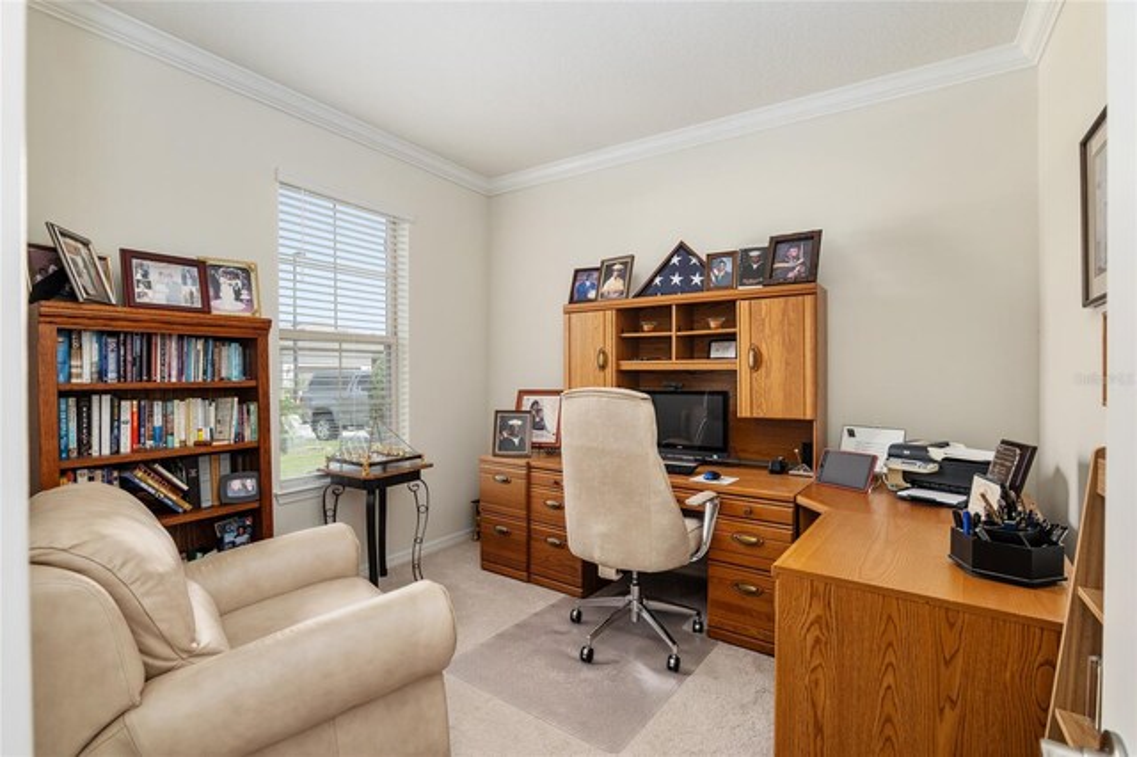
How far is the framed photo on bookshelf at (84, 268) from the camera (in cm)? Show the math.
Edge pixels: (46, 222), (114, 303)
Actual span ≈ 41.2 cm
Apparent span = √((114 - 46)² + (303 - 222)²) = 106 px
Focal length ≈ 540 px
Depth = focal length · actual span / apparent span = 540 · 41.2 / 106 = 209.9 cm
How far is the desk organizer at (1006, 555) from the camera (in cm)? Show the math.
Edge pixels: (949, 550), (1065, 569)
Actual span ≈ 30.3 cm
Apparent span = √((1065 - 949)² + (569 - 550)²) = 118 px
Depth = focal length · actual span / apparent span = 540 · 30.3 / 118 = 138.7 cm
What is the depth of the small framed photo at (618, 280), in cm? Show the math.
Edge pixels: (616, 256), (616, 299)
Actual span ≈ 28.4 cm
Apparent span = 299 - 256 = 43 px
Depth = focal length · actual span / apparent span = 540 · 28.4 / 43 = 356.7 cm
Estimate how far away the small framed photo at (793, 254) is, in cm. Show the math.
Edge pixels: (768, 256), (820, 256)
Actual span ≈ 27.8 cm
Apparent span = 820 - 768 = 52 px
Depth = focal length · actual span / apparent span = 540 · 27.8 / 52 = 288.7 cm
